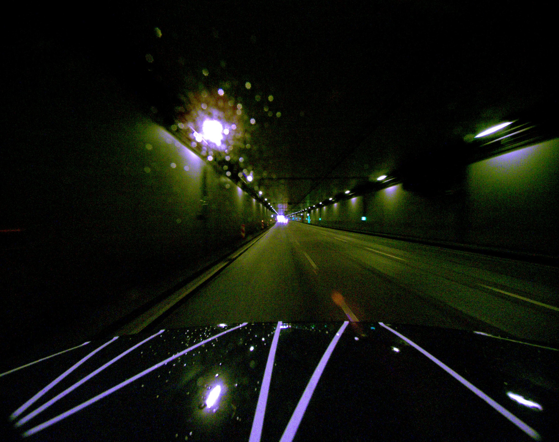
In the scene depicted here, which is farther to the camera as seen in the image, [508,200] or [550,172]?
[508,200]

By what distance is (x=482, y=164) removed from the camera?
887cm

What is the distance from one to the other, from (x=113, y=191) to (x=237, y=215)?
10.9 metres

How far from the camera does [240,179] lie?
1423 centimetres

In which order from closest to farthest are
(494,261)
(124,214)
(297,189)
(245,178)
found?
(124,214)
(494,261)
(245,178)
(297,189)

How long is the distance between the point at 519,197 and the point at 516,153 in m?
1.72

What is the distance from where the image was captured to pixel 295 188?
21857 mm

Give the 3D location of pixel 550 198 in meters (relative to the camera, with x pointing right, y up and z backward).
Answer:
(9.09, 0.85, -6.60)

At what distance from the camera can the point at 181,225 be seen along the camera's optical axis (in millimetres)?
6667

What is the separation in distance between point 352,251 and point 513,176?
22.2 ft

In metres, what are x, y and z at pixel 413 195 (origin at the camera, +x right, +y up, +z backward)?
(9.19, 1.89, -13.62)

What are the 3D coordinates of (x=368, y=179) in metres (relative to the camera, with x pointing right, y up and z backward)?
(7.62, 3.77, -17.08)

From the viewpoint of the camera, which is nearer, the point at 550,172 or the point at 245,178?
the point at 550,172

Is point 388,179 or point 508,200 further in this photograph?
point 388,179

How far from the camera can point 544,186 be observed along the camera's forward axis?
677 cm

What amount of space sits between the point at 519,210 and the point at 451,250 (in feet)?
8.69

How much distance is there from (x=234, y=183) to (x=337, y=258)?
30.2 ft

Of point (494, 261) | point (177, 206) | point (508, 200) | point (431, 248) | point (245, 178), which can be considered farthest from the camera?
point (245, 178)

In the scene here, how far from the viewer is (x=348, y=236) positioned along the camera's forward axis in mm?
17740

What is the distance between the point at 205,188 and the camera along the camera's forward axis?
8773mm

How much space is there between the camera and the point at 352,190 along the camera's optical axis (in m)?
23.4

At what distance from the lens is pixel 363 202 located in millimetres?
22070

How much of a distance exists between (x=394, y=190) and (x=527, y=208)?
29.0 feet
